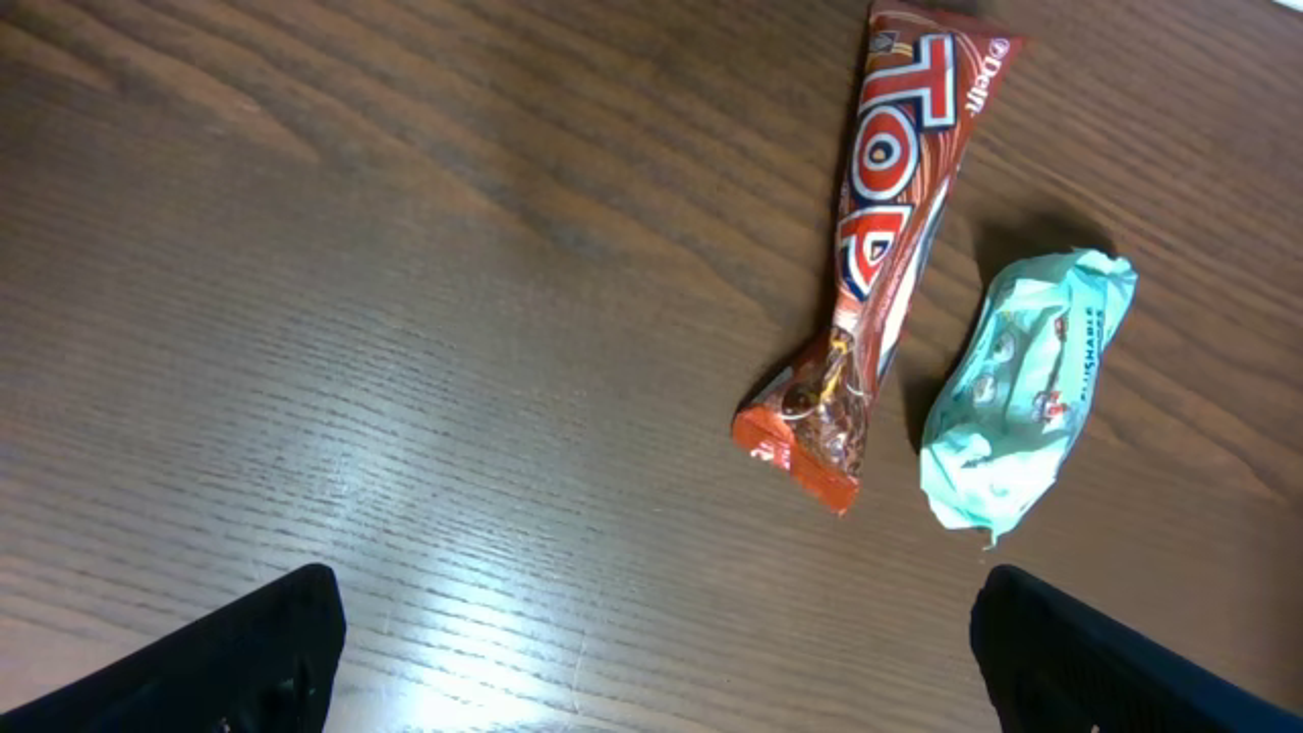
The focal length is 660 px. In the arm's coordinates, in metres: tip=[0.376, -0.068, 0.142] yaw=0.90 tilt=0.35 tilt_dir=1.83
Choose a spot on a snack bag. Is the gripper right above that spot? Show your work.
Snack bag: pixel (939, 60)
Spot straight below the gripper: (564, 387)
Gap right in the image ~ 0.120 m
Gap up in the image ~ 0.113 m
Image right, in the arm's axes = (cos(yaw), sin(yaw)) = (cos(0.90), sin(0.90)) = (0.622, 0.783)
Image up, in the arm's axes = (-sin(yaw), cos(yaw)) = (-0.783, 0.622)
Move = gap right * image right + gap up * image up = 0.120 * (0.622, 0.783) + 0.113 * (-0.783, 0.622) = (-0.014, 0.164) m
Goal = tip + move = (0.376, -0.068) + (-0.014, 0.164) = (0.362, 0.096) m
Distance to move = sqrt((-0.014)**2 + 0.164**2) = 0.165 m
Lined up (within 0.02 m)? 0.165 >= 0.02, so no
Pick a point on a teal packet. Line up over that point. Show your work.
Teal packet: pixel (1006, 420)
Spot straight below the gripper: (564, 387)
Gap right in the image ~ 0.159 m
Gap up in the image ~ -0.010 m
Image right, in the arm's axes = (cos(yaw), sin(yaw)) = (cos(0.90), sin(0.90)) = (0.622, 0.783)
Image up, in the arm's axes = (-sin(yaw), cos(yaw)) = (-0.783, 0.622)
Move = gap right * image right + gap up * image up = 0.159 * (0.622, 0.783) + (-0.010) * (-0.783, 0.622) = (0.107, 0.118) m
Goal = tip + move = (0.376, -0.068) + (0.107, 0.118) = (0.483, 0.050) m
Distance to move = sqrt(0.107**2 + 0.118**2) = 0.159 m
Lined up to begin with (within 0.02 m)? 0.159 >= 0.02, so no
